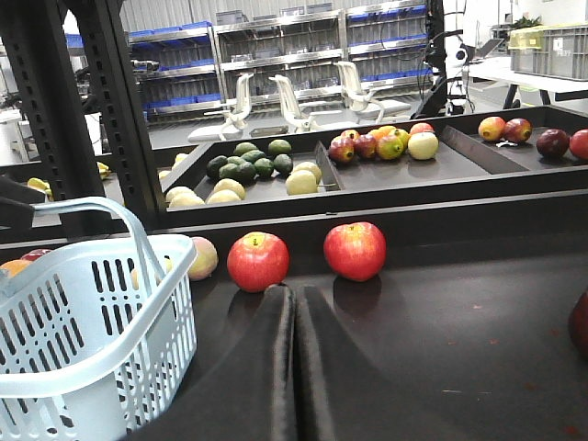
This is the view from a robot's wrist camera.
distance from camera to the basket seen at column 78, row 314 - 601mm
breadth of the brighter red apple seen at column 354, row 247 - 95mm
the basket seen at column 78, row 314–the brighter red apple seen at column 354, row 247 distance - 389mm
